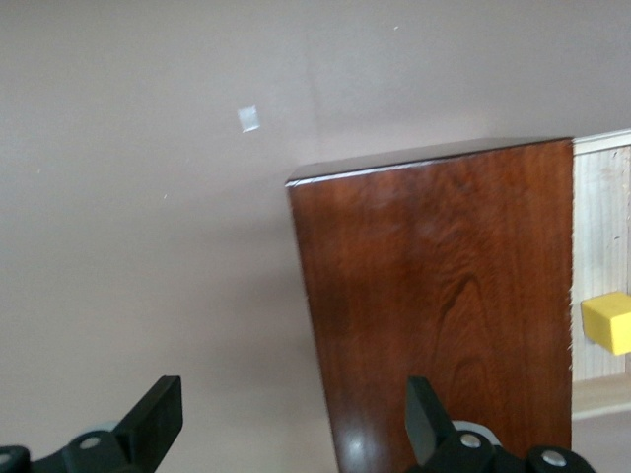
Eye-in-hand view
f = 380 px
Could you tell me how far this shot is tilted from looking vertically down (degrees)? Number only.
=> 14
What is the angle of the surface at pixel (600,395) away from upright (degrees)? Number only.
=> 11
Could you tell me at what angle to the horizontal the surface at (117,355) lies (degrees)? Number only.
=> 0
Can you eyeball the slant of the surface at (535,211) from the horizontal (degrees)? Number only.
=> 0
